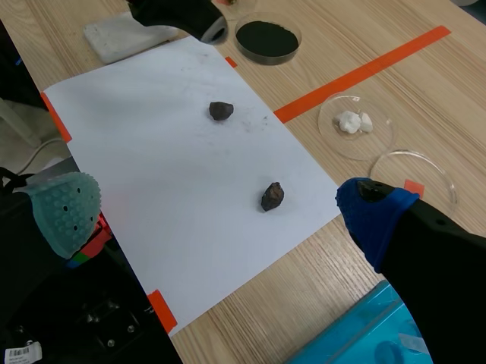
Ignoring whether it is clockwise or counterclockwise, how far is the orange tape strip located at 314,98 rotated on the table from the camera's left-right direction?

Approx. 34°

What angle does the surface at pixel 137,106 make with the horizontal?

Approx. 0°

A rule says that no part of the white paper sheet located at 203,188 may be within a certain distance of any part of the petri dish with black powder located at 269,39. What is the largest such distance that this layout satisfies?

Approx. 2.4 cm

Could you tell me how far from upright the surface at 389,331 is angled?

Approx. 81°

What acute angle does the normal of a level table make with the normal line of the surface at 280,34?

Approx. 2°

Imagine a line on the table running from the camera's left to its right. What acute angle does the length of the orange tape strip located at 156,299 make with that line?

Approx. 55°

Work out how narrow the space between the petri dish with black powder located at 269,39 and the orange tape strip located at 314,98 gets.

Approx. 5.2 cm

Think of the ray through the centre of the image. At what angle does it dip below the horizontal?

Approx. 65°

